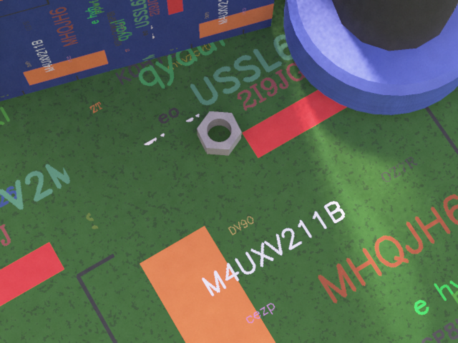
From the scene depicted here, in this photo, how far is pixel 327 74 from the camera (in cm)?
44.5

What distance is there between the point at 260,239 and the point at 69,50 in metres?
0.129

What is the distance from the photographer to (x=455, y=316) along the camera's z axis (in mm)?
441

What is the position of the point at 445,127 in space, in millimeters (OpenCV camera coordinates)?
(110, -22, 468)

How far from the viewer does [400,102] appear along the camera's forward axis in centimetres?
44.8

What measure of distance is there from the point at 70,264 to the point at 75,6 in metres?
0.126

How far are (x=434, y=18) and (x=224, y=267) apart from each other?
0.153m

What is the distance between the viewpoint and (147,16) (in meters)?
0.429

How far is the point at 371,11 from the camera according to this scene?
412 millimetres

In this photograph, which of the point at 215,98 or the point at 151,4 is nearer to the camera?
the point at 151,4

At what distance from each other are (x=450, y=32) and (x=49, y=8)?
19.1 centimetres

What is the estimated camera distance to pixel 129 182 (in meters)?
0.458

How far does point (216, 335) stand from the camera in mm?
437

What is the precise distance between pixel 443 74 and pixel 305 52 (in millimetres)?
67

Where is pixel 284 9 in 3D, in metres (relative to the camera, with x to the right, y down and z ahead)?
(0.029, -0.084, 0.478)

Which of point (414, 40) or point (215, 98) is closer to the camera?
point (414, 40)

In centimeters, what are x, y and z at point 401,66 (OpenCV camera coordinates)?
(8.2, -5.0, 43.9)

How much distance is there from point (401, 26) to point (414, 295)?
12.9 cm

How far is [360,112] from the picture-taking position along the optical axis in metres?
0.469

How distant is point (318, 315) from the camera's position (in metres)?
0.440
